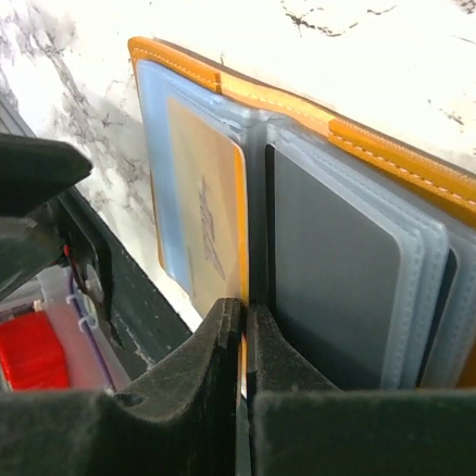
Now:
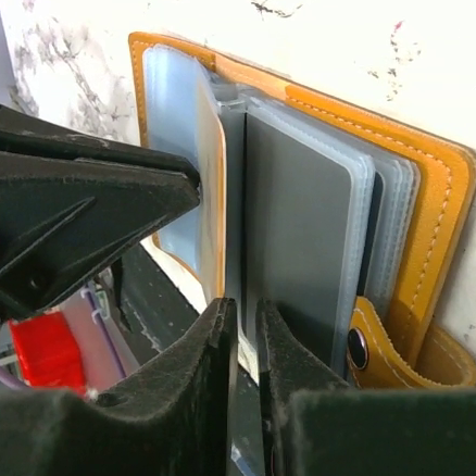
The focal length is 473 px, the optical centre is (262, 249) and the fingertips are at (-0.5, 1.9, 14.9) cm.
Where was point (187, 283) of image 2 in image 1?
[189, 311]
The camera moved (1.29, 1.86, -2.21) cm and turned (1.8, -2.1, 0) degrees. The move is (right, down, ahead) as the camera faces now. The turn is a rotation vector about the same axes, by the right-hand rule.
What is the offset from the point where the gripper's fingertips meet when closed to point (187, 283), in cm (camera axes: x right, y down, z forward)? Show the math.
In image 1: (189, 311)
Lens distortion: small
Corrected for the turn = (189, 311) rotated by (-1.8, 2.1, 0) degrees = (206, 326)
Shift in y = 326 − 283 = 43 px
Pixels from centre = 326 − 249 = 77 px
Depth = (focal length × move down − pixels from centre × move ahead) / shift = (473 × 1.86 − 77 × (-2.21)) / 43 = (879.78 − (-170.17)) / 43 = 1049.95 / 43 = 24.4 cm
Right of the camera = (x − centre x) × depth / focal length = (187 − 262) × 24.4 / 473 = -3.9 cm
Down from the camera = (y − centre y) × depth / focal length = (283 − 249) × 24.4 / 473 = 1.8 cm
From the fingertips = (right, down, depth) − fingertips = (-3.9, 1.8, 24.4) − (-0.5, 1.9, 14.9) = (-3.4, -0.1, 9.5) cm
Between the fingers? no
